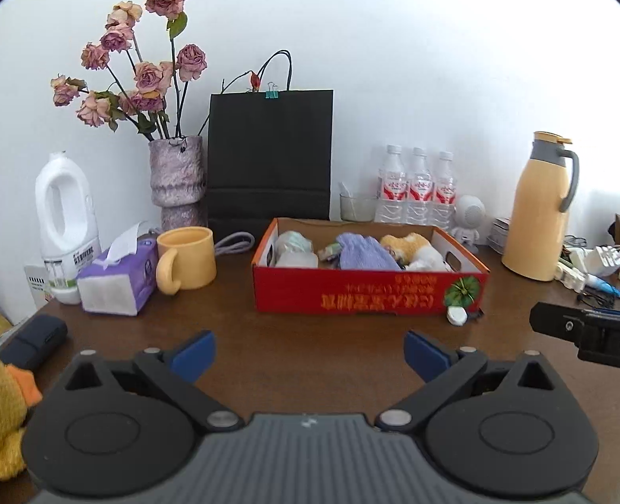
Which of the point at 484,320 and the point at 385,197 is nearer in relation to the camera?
the point at 484,320

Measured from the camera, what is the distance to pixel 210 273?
0.47 m

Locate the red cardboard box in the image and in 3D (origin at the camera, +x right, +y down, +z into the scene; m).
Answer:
(368, 290), at (0.076, 0.050, 0.376)

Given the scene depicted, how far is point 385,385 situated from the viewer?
0.27m

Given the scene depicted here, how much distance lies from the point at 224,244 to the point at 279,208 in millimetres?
134

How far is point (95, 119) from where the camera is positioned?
41.4 centimetres

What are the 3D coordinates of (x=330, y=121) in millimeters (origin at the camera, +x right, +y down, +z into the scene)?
(38, -247, 521)

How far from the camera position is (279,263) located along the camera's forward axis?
454mm

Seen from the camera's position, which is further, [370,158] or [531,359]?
[370,158]

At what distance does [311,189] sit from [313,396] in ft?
1.34

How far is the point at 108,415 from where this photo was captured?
0.05m

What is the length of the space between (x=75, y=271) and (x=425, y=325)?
527 millimetres

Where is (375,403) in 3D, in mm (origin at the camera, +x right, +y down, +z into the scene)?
(63, 144, 252)

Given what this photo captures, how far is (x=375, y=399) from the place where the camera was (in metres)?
0.26

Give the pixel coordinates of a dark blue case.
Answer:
(33,344)

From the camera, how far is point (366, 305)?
0.39 m

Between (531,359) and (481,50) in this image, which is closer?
(531,359)

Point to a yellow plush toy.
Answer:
(10, 415)

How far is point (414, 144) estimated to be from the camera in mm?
637

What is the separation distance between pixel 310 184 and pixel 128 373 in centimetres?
52.5
